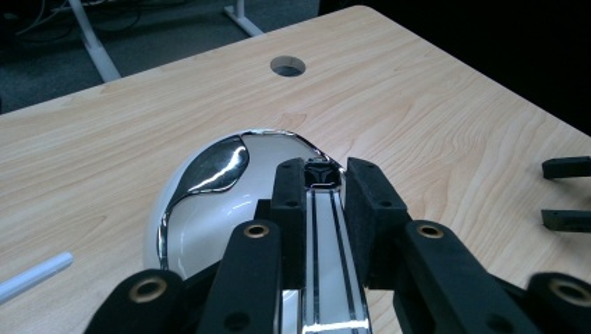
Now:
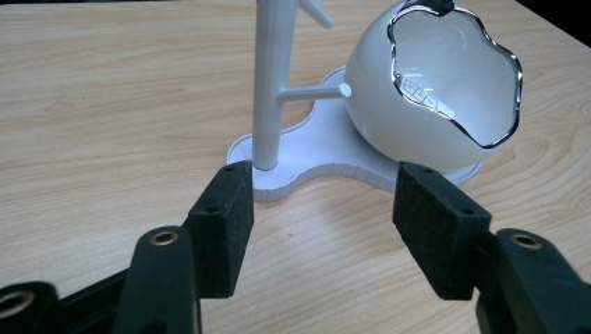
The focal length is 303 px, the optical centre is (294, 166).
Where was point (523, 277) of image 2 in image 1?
on the gripper
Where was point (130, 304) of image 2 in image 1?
on the gripper
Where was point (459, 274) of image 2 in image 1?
on the gripper
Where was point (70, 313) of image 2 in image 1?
on the gripper
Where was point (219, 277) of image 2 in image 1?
on the gripper
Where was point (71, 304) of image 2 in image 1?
on the gripper
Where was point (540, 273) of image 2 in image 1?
on the gripper
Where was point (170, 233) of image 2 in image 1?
on the gripper
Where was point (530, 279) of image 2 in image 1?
on the gripper
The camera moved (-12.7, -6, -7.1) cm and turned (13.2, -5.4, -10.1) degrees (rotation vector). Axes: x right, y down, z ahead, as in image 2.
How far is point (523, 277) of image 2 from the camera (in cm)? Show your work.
In image 1: it moves with the camera, so can't triangulate
Estimated depth ~ 5.6 cm
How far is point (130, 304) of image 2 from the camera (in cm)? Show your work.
In image 1: it moves with the camera, so can't triangulate
Estimated depth ~ 5.0 cm
